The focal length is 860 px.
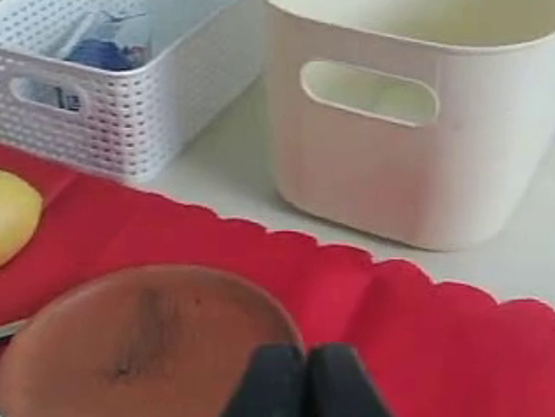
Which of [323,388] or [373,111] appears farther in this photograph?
[373,111]

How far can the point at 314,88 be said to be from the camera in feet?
1.859

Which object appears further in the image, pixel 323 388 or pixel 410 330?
pixel 410 330

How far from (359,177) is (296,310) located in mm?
88

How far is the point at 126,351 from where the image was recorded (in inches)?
17.61

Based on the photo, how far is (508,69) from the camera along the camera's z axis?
0.429 metres

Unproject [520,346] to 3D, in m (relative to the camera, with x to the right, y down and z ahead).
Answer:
(0.126, 0.071, 0.448)

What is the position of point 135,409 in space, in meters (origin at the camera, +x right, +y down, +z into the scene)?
(-0.067, 0.095, 0.419)

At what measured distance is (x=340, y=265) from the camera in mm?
502

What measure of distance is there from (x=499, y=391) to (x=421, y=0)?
13.55 inches

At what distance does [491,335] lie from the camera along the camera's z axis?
0.454 m

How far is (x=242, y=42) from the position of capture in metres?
0.642

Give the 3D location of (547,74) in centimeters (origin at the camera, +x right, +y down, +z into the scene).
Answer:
(14.5, -7.2, 45.8)

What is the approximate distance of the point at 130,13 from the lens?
68.3 cm

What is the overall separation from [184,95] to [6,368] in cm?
23.1

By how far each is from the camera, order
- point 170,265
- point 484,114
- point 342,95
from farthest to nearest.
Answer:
point 342,95
point 170,265
point 484,114

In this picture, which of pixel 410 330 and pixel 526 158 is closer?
pixel 410 330

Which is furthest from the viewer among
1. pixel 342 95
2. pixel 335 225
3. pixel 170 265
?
pixel 342 95

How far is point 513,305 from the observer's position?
47.7cm

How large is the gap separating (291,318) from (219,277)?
1.97 inches

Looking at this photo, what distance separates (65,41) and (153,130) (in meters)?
0.157

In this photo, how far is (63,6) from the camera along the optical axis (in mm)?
661

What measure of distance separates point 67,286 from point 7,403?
91mm
